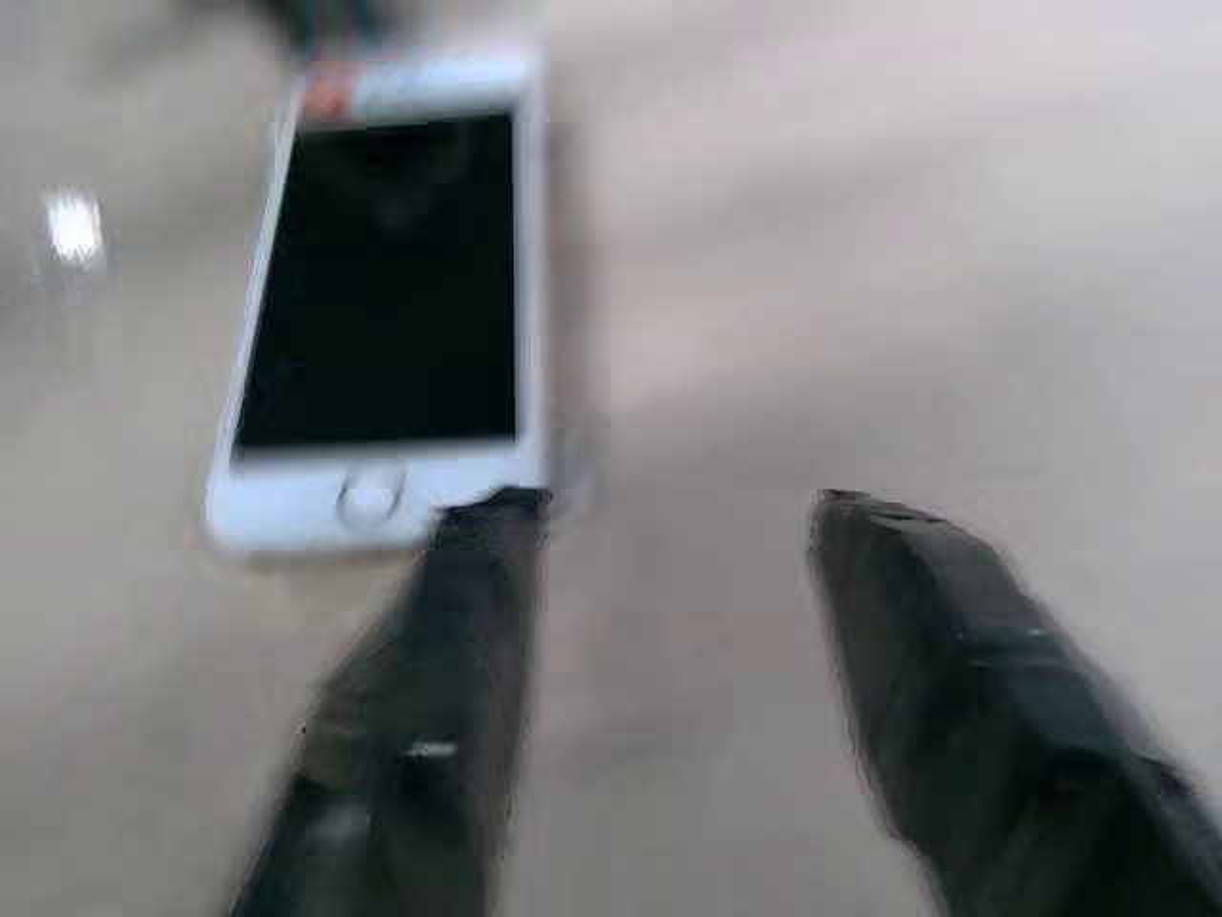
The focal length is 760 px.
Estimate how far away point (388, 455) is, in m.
0.135
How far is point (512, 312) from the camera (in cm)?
14.7
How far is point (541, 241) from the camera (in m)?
0.156
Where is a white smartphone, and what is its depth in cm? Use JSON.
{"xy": [396, 440], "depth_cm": 13.6}
